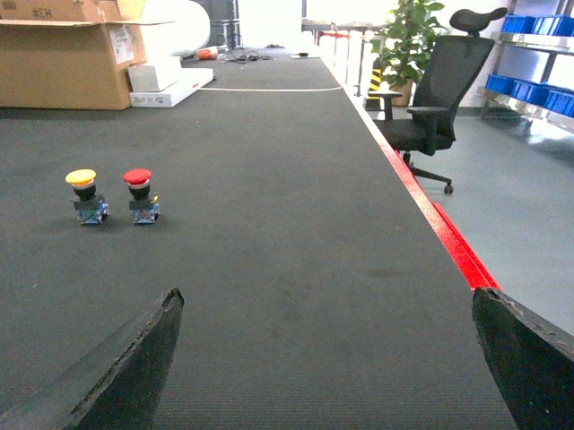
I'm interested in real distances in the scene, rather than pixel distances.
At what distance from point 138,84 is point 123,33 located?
15.1 centimetres

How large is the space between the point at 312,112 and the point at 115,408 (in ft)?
3.73

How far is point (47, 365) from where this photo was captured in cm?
33.4

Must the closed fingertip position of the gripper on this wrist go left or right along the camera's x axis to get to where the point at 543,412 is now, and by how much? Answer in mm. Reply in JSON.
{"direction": "right", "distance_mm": 43}

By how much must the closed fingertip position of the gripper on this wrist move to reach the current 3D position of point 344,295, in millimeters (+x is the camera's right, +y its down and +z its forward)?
(51, 62, 318)

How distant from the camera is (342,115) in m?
1.12

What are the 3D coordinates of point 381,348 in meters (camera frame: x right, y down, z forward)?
(0.087, 0.125, 0.354)

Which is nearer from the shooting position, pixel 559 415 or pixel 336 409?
pixel 559 415

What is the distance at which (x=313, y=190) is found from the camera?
2.184ft

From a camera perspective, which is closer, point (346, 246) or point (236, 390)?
point (236, 390)

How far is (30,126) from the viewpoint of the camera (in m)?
0.98

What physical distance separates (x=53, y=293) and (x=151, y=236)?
0.459ft

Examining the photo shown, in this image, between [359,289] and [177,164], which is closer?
[359,289]

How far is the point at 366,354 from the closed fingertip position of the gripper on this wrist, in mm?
276

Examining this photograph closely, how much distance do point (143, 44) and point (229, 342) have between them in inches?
48.27

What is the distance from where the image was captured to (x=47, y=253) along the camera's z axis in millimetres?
479

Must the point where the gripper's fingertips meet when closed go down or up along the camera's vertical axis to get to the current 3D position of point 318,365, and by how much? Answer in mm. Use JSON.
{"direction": "down", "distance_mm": 112}

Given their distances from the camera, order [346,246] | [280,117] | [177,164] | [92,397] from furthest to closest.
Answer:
[280,117], [177,164], [346,246], [92,397]

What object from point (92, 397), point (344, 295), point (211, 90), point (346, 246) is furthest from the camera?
point (211, 90)

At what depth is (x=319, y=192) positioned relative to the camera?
658mm

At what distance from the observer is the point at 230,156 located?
2.653ft

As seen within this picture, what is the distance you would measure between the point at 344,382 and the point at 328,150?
61.7 centimetres

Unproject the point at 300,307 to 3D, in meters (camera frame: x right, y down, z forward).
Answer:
(0.009, 0.095, 0.400)

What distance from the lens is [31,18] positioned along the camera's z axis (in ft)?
3.37

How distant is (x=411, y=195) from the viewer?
2.151ft

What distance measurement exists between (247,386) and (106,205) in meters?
0.38

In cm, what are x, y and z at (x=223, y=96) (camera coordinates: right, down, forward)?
(-25.6, -46.9, 133.1)
